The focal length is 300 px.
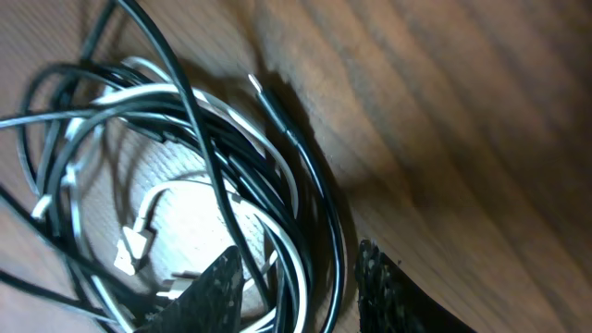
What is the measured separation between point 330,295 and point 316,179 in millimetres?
55

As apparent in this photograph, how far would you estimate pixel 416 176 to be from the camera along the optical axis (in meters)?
0.12

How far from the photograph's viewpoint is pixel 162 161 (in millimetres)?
141

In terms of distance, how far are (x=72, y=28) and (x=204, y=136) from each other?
94 millimetres

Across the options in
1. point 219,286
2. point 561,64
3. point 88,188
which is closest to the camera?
point 219,286

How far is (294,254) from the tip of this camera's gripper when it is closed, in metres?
0.02

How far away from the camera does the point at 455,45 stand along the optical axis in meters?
0.10

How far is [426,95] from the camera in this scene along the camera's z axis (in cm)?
10.9

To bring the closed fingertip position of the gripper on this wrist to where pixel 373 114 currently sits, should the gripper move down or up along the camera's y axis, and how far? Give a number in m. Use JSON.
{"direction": "up", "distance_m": 0.054}

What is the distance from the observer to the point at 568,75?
9.9cm

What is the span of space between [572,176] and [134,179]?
0.591ft

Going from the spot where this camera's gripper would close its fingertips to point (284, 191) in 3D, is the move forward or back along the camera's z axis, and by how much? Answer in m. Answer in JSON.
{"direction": "forward", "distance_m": 0.031}

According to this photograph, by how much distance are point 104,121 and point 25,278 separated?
0.12 m

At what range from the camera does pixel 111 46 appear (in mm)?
135

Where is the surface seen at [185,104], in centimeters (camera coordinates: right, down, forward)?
(-3.8, -2.2, 10.6)

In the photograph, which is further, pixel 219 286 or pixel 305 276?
pixel 305 276

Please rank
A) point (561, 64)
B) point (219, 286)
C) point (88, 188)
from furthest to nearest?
point (88, 188)
point (561, 64)
point (219, 286)

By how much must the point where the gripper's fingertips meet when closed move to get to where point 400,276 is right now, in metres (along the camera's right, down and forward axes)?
(0.026, -0.009, -0.024)

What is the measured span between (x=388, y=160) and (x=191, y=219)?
0.09 metres

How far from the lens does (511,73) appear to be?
10.2 cm

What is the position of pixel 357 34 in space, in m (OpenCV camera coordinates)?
(0.024, -0.048, 0.111)

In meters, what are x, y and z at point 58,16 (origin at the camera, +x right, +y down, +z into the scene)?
(-0.109, -0.069, 0.138)

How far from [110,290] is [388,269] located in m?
0.15

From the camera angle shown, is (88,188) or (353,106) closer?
(353,106)

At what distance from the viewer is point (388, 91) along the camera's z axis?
11.2 cm

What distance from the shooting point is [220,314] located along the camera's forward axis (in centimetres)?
7.1

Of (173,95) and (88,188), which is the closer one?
(173,95)
